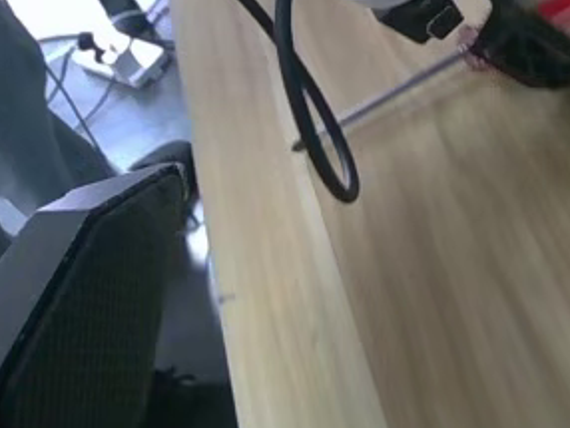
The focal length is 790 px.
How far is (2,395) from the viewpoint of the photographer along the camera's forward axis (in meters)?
0.067

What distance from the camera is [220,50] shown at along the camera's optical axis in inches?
17.27

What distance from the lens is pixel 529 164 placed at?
328 millimetres

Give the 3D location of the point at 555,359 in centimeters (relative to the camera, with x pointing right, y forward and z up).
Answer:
(9.7, 28.0, -5.2)

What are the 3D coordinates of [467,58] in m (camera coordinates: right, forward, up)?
(0.089, 0.370, 0.075)

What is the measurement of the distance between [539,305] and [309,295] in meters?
0.093

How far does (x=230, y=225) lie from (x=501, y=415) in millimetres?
149

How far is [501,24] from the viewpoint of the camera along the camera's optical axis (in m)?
0.316

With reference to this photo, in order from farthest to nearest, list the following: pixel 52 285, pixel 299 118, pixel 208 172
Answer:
pixel 208 172 > pixel 299 118 > pixel 52 285

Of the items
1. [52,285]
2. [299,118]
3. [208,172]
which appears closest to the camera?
[52,285]

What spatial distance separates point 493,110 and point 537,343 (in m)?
0.115

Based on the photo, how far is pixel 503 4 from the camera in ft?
1.027

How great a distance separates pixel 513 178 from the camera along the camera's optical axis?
327 millimetres

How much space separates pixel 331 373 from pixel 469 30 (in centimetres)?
17.7

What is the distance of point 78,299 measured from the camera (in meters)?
0.078

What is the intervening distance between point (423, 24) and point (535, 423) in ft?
0.514

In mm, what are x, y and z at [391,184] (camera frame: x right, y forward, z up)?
(48, 347, 13)

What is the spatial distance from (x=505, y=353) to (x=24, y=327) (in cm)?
24.4

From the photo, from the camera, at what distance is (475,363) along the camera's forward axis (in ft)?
0.953

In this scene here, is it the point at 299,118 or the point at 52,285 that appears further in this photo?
the point at 299,118

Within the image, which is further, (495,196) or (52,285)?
(495,196)

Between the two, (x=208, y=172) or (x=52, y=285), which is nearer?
(x=52, y=285)

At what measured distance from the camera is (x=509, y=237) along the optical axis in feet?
1.023
